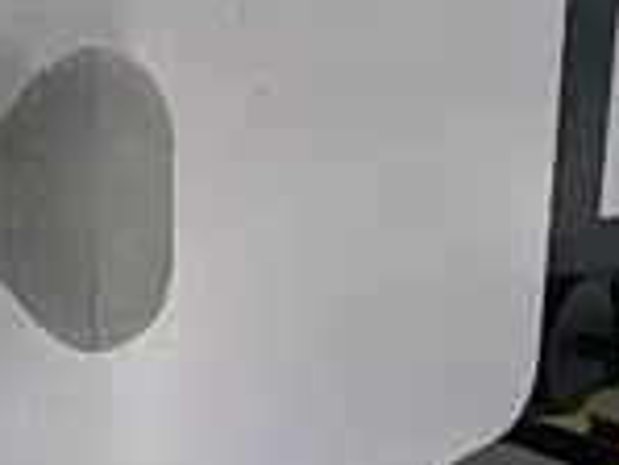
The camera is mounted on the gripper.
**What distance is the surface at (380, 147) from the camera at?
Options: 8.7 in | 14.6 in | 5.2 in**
14.6 in

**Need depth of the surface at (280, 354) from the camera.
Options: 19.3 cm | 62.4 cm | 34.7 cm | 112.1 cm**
34.7 cm

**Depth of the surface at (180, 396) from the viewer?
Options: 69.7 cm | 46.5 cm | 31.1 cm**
31.1 cm

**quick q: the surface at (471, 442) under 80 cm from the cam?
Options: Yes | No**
Yes

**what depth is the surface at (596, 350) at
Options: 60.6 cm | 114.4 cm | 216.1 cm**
216.1 cm

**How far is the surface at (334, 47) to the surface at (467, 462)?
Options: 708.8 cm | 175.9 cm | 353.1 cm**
175.9 cm

